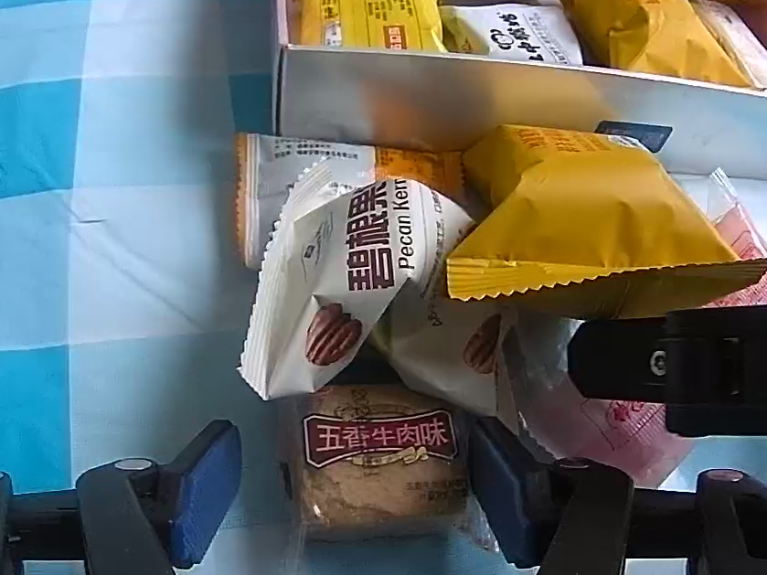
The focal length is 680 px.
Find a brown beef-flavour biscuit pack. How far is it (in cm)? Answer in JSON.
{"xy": [378, 461], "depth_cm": 14.4}
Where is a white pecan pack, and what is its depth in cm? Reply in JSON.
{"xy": [350, 278], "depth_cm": 14.7}
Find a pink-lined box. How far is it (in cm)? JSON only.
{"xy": [542, 104], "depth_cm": 21.5}
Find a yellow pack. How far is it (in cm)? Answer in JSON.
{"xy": [588, 223], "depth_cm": 14.2}
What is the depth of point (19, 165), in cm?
20.8
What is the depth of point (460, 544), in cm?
16.0
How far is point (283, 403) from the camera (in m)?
0.161
